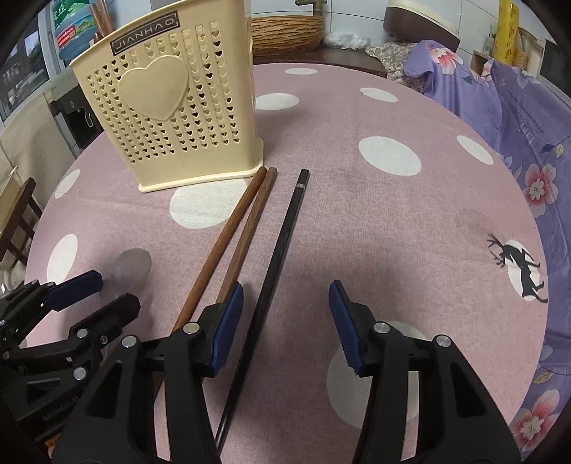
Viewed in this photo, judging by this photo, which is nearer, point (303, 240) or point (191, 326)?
point (191, 326)

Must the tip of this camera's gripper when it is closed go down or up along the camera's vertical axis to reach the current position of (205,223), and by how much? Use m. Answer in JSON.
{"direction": "up", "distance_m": 0.042}

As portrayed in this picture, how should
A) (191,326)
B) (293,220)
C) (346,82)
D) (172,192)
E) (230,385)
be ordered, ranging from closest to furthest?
(191,326) < (230,385) < (293,220) < (172,192) < (346,82)

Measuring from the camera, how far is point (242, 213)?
0.531ft

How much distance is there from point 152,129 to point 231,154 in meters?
0.07

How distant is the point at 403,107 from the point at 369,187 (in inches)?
8.96

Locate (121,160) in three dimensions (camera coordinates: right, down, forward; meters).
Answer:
(-0.231, -0.098, 0.233)

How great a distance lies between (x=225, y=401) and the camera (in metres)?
0.09

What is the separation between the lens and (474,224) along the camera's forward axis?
0.15 meters

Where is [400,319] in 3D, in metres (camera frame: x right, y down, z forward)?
(0.070, 0.055, 0.113)

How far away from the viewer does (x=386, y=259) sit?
137 mm

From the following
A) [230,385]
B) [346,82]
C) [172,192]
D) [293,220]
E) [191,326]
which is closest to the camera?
[191,326]

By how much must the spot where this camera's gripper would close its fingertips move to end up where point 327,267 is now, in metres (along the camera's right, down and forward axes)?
(0.025, -0.013, 0.008)

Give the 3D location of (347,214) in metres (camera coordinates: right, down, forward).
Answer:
(0.046, -0.012, 0.160)

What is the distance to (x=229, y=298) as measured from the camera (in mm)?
100

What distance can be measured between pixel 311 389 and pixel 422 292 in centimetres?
9.2

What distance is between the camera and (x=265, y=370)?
0.10 m

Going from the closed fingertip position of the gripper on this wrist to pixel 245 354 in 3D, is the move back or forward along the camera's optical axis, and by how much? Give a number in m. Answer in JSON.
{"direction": "back", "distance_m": 0.022}

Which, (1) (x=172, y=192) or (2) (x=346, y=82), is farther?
(2) (x=346, y=82)

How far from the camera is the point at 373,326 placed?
0.08 metres

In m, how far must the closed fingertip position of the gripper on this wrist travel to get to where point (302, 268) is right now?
0.02

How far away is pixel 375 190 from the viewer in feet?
0.57

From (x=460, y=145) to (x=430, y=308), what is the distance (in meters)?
0.26

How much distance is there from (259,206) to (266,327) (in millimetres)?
86

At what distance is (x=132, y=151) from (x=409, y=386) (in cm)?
26.7

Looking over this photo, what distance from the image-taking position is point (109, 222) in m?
0.17

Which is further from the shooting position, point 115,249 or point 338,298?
point 115,249
